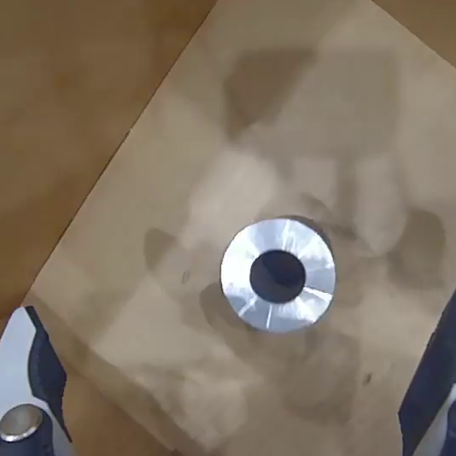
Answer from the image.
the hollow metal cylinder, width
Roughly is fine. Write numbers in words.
Thirty-eight millimetres
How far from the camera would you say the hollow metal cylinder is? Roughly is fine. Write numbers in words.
One hundred forty-one millimetres
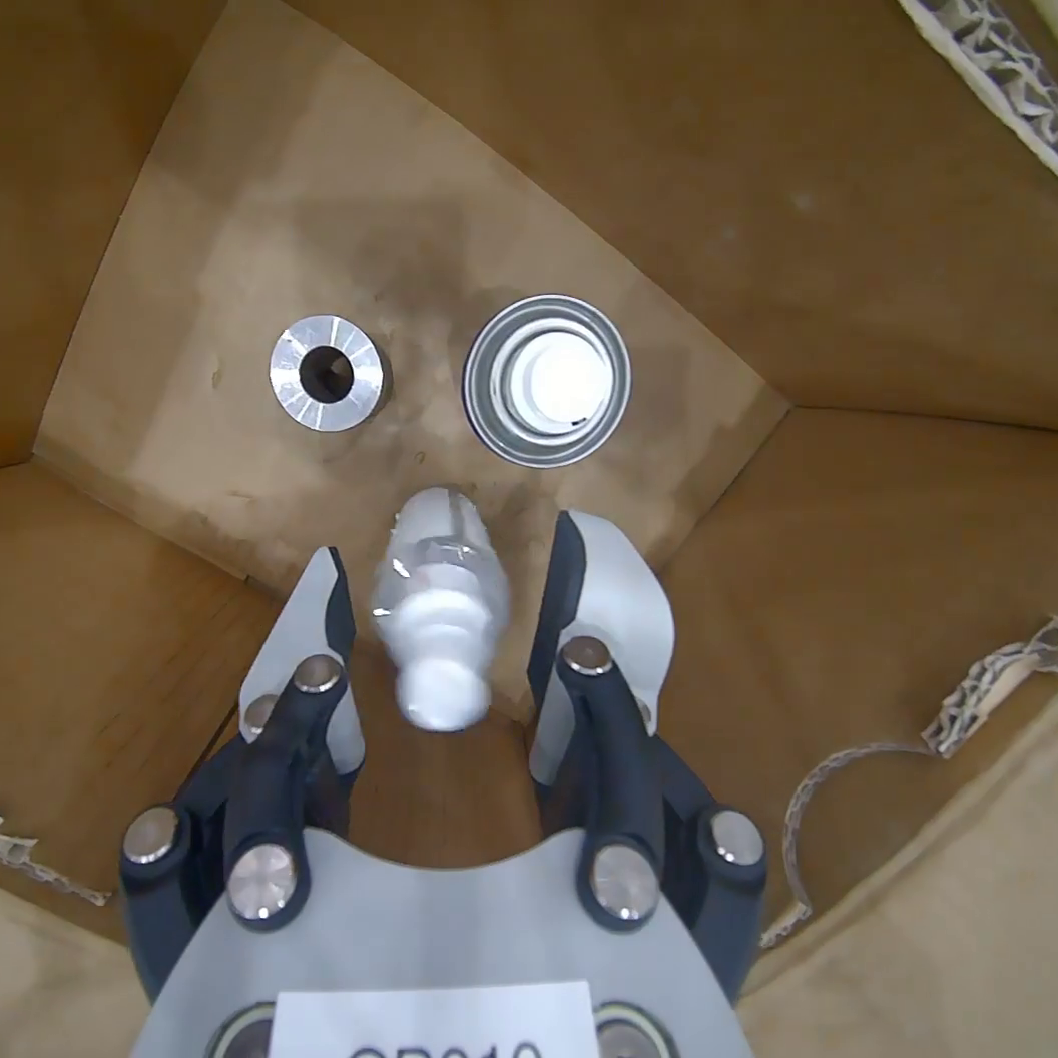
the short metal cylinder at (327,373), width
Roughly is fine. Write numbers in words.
Thirty-nine millimetres
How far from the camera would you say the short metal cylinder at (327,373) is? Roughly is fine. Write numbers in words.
One hundred eighty-four millimetres
